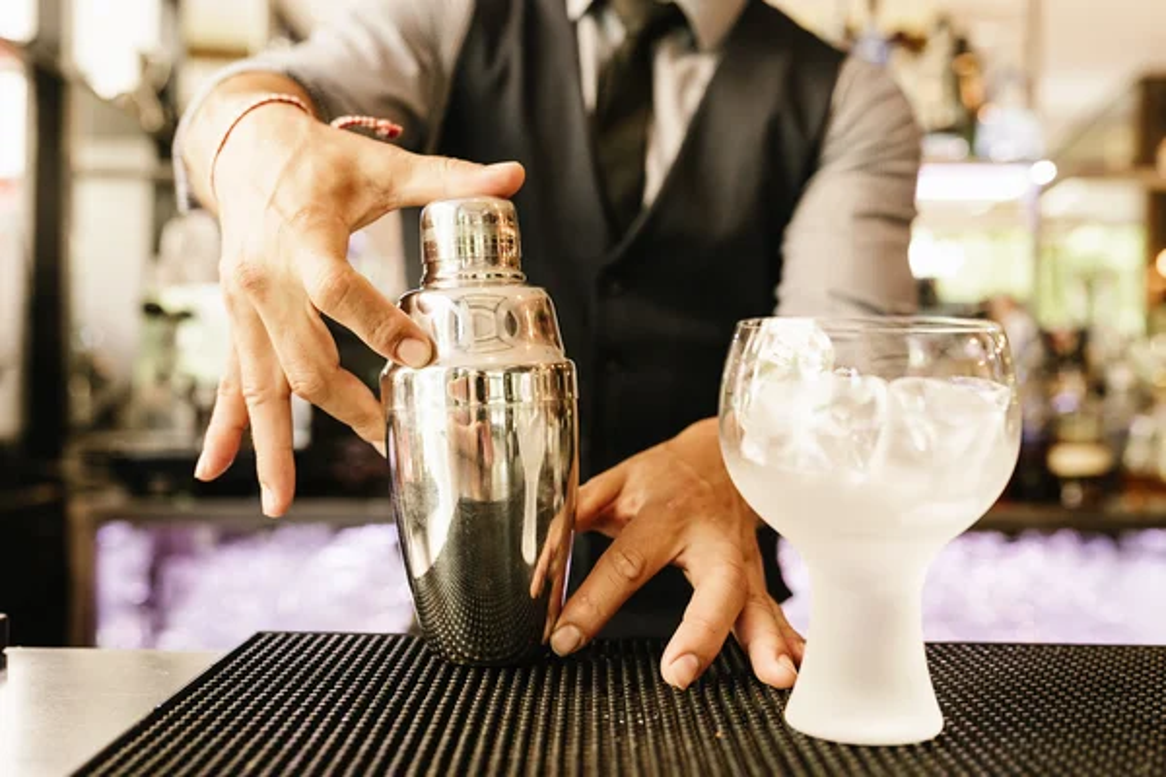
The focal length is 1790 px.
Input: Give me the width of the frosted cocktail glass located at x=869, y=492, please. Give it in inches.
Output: Maybe 4.3 in.
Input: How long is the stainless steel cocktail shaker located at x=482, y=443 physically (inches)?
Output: Estimated 8.4 in.
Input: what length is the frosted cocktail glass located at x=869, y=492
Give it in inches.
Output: About 6.9 in.
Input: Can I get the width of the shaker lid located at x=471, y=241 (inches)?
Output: Somewhere near 1.8 in.
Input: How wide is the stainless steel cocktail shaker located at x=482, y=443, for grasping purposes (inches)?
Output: Something like 3.4 in.
